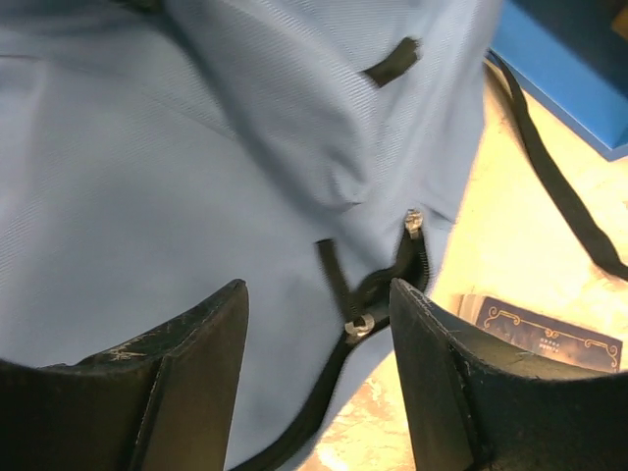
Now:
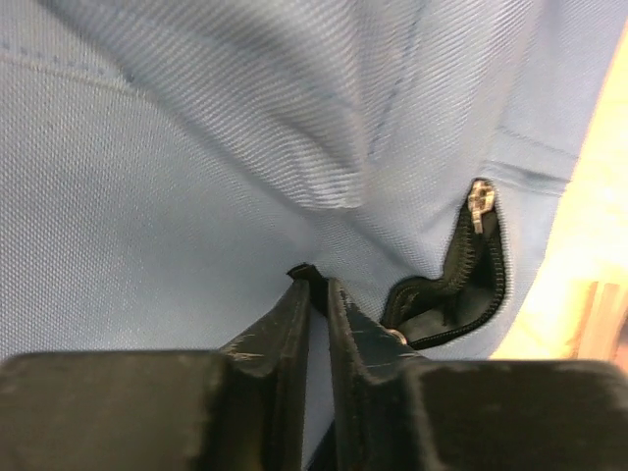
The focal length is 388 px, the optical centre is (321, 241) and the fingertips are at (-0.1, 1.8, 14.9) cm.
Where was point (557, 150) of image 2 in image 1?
[448, 202]
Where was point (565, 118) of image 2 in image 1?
[453, 184]
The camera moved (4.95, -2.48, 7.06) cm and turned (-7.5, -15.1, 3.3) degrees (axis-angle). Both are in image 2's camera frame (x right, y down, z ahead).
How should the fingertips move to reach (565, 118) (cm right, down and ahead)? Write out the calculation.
In image 1: (453, 184)
Lens distortion: too large to triangulate
Estimated depth: about 17.8 cm
Right of the camera: about 11.4 cm
Down from the camera: about -5.8 cm
From the fingertips = (right, down, depth) - fingertips = (11.4, -5.8, 17.8) - (-0.1, 1.8, 14.9) = (11.5, -7.6, 2.9) cm
Is that point where the fingertips would close? no
